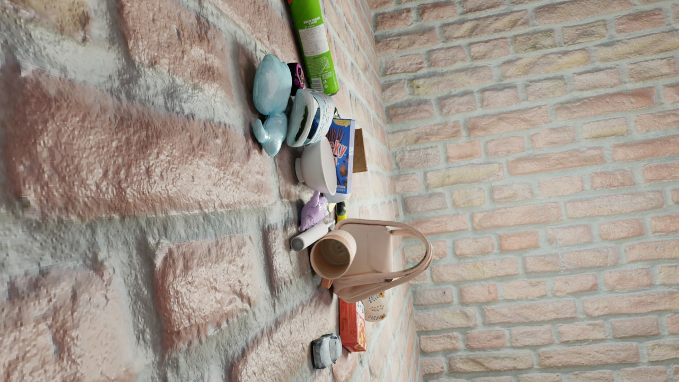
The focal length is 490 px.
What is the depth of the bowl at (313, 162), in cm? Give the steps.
Edges: (325, 136), (325, 194)
Physical size parallel to the image plane ≈ 11.3 cm
Apparent size = 194 − 136 = 58 px
Depth = focal length × physical size ÷ apparent size = 490 × 11.3 ÷ 58 = 95.5 cm
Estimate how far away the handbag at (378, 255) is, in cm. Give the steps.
Edges: (334, 293), (431, 243)
Physical size parallel to the image plane ≈ 24.7 cm
Apparent size = √((431 − 334)² + (293 − 243)²) = 109 px
Depth = focal length × physical size ÷ apparent size = 490 × 24.7 ÷ 109 = 111.0 cm
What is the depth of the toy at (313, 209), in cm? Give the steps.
Edges: (325, 197), (299, 231)
Physical size parallel to the image plane ≈ 8.4 cm
Apparent size = √((325 − 299)² + (231 − 197)²) = 43 px
Depth = focal length × physical size ÷ apparent size = 490 × 8.4 ÷ 43 = 95.7 cm
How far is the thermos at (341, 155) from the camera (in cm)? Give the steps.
Edges: (340, 117), (335, 203)
Physical size parallel to the image plane ≈ 19.5 cm
Apparent size = √((340 − 335)² + (203 − 117)²) = 86 px
Depth = focal length × physical size ÷ apparent size = 490 × 19.5 ÷ 86 = 111.1 cm
